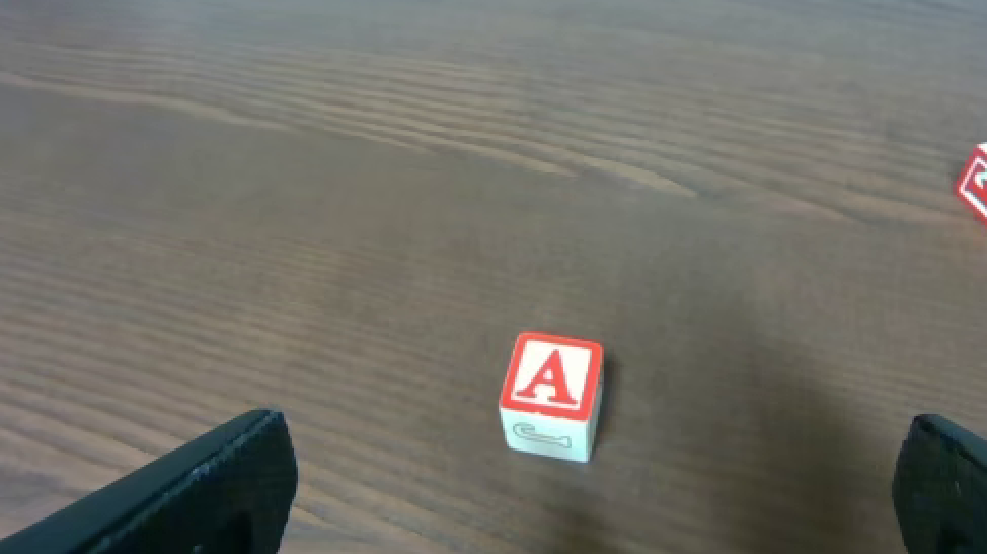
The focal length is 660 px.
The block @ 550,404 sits 12.1 cm from the gripper's fingertips.
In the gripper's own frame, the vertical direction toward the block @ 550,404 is down.
